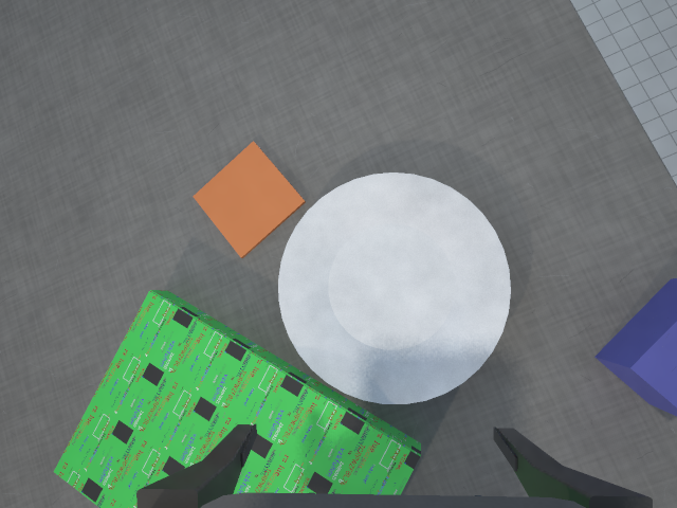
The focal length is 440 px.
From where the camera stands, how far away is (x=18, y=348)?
15.61 inches

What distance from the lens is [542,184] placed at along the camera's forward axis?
32.6 cm

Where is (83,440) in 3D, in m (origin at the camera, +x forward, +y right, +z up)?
(0.346, -0.202, -0.148)

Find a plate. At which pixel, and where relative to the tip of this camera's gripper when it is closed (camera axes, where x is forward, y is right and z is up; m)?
(394, 288), offset (0.181, 0.030, 0.036)

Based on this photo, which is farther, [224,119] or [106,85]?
[106,85]

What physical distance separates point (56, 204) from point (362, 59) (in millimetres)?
307

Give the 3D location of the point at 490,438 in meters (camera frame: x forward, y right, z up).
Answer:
(0.314, 0.109, -0.132)

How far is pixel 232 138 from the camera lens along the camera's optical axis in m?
0.379

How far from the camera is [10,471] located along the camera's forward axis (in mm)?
385

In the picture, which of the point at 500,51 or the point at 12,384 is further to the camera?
the point at 12,384

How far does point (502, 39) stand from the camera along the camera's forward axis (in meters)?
0.344

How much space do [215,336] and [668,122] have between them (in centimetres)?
121.1

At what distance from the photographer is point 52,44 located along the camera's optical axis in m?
0.427

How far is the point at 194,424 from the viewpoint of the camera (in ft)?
1.084

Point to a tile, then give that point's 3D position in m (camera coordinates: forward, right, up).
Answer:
(249, 199), at (0.365, -0.075, 0.045)

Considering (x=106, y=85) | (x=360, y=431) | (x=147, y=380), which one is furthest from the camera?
(x=106, y=85)

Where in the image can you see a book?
[209,392]

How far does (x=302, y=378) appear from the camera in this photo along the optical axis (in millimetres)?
328

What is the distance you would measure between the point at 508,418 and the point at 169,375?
25.4 centimetres

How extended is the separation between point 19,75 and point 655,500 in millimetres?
639
